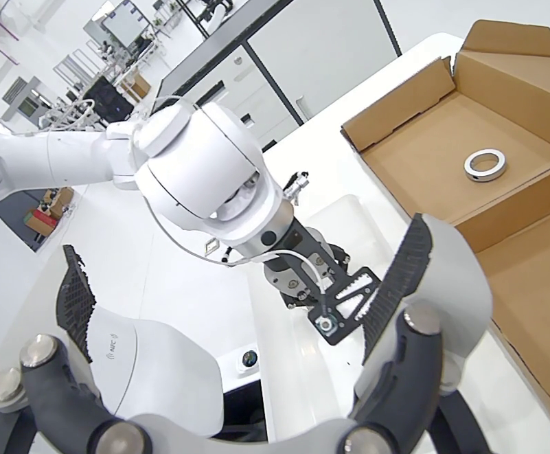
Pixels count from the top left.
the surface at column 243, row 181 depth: 0.291 meters.
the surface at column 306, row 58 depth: 1.002 meters.
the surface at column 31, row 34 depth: 5.156 meters.
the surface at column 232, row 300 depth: 1.808 meters.
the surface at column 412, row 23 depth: 2.342 meters.
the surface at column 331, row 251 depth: 0.358 meters.
